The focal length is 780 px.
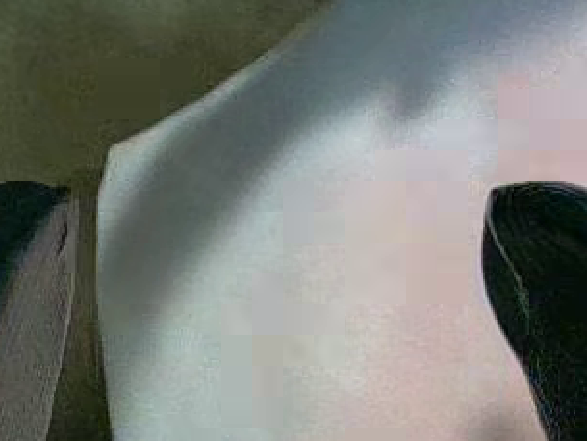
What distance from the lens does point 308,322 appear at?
22.1 cm

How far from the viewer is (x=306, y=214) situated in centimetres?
23.3

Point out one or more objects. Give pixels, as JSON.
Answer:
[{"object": "pillow", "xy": [376, 322]}]

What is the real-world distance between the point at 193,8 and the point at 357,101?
1.394ft

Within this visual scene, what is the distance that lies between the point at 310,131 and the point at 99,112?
1.072ft

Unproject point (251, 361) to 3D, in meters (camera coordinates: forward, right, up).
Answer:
(0.237, -0.013, -0.041)

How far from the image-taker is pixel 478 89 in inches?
7.85

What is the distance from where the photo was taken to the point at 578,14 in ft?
0.601

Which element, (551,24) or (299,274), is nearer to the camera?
(551,24)

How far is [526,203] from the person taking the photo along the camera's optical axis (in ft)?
0.322

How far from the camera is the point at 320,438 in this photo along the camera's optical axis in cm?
21.0

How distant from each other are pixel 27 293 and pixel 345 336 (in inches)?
5.53

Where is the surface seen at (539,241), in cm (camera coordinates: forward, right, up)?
(9.4, 2.8, -0.2)

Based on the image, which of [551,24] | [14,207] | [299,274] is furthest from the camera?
[299,274]

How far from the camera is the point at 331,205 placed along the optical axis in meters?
0.227

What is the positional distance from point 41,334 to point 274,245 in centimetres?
15.6

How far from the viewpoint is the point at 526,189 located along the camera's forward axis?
0.332 feet
